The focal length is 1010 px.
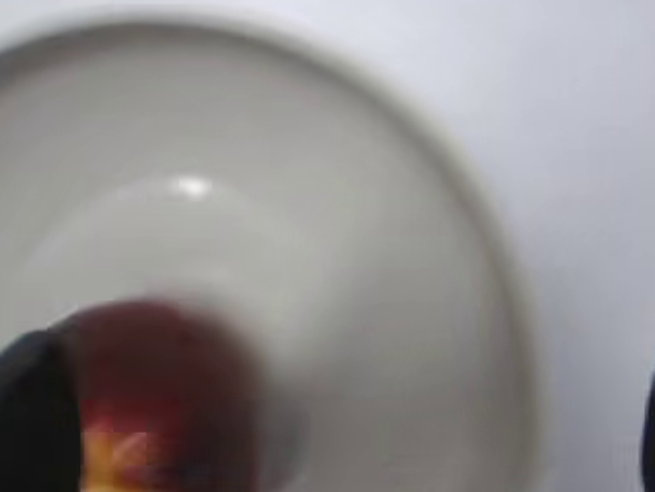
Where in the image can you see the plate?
[398,258]

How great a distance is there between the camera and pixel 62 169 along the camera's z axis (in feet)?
0.934

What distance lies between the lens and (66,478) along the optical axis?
0.115m

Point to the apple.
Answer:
[153,451]

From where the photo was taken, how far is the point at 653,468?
0.121 metres

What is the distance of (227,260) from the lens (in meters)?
0.279
